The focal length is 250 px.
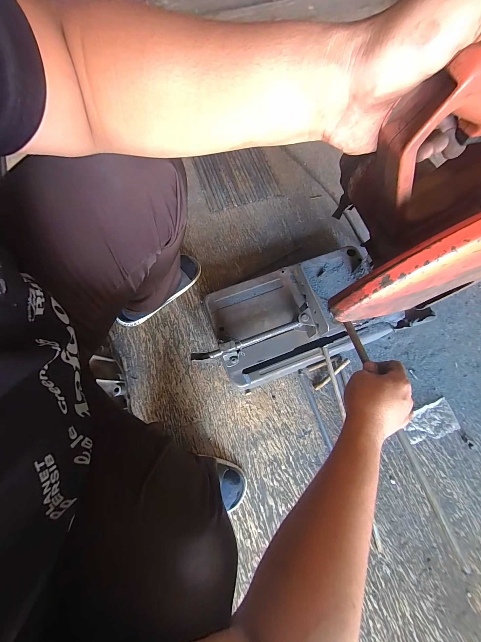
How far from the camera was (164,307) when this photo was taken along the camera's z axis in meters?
0.703

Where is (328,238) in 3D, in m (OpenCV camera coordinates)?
(0.268, -0.253, 0.753)

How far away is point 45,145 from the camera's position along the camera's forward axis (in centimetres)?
20.9

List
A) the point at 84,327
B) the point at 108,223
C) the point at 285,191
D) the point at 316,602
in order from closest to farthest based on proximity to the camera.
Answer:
the point at 316,602
the point at 108,223
the point at 84,327
the point at 285,191

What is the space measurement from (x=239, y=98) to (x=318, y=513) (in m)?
0.369

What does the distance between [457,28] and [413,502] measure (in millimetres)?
767

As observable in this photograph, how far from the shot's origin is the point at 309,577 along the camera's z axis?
204mm

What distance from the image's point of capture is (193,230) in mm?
763

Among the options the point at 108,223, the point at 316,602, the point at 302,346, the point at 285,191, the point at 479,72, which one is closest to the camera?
the point at 479,72

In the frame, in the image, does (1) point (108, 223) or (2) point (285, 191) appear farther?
(2) point (285, 191)

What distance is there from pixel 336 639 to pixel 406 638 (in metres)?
0.577

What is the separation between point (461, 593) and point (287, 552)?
0.608 metres

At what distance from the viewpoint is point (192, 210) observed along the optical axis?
77.9 cm

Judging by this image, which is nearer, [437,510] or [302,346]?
[437,510]

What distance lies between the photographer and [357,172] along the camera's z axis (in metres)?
0.366

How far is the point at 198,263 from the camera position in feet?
2.361

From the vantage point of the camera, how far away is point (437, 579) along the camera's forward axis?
520mm

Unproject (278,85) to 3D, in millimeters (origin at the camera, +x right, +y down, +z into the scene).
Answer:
(25, -160, 167)

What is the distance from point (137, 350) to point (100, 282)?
1.213 feet

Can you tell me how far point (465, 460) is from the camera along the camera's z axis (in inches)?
23.01

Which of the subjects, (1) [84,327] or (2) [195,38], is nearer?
(2) [195,38]

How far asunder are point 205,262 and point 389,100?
2.021ft

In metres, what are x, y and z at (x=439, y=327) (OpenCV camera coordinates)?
(0.549, 0.017, 0.677)
